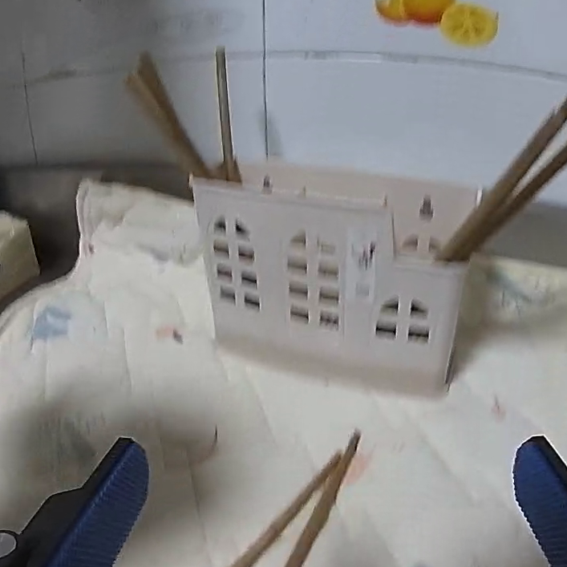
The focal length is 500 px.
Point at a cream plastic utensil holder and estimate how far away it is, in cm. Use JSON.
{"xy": [326, 275], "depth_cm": 32.0}
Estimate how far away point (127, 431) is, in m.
0.316
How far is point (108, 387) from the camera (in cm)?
35.2
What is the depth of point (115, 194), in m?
0.455
